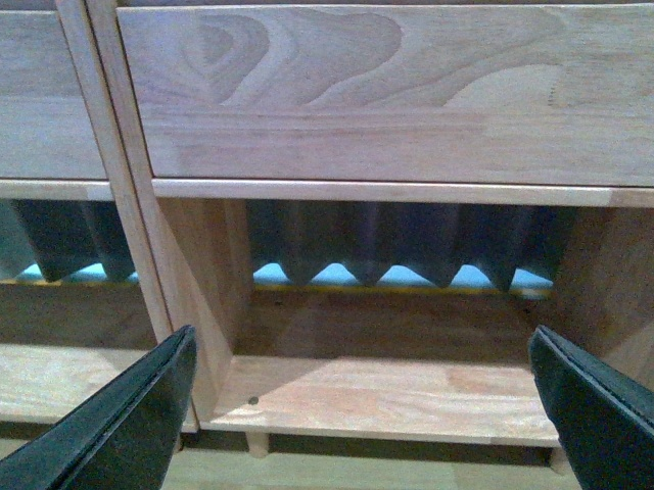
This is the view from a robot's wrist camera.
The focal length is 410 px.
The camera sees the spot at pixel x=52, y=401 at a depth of 590 millimetres.
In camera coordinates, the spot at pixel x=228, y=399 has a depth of 593 millimetres.
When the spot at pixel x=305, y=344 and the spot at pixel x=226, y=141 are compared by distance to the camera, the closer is the spot at pixel x=226, y=141.
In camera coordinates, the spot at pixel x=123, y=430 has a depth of 70 millimetres.
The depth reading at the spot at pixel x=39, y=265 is 822 millimetres.
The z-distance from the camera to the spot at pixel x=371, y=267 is 800 millimetres.
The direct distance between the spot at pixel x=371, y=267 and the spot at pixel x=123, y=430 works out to 740 millimetres.
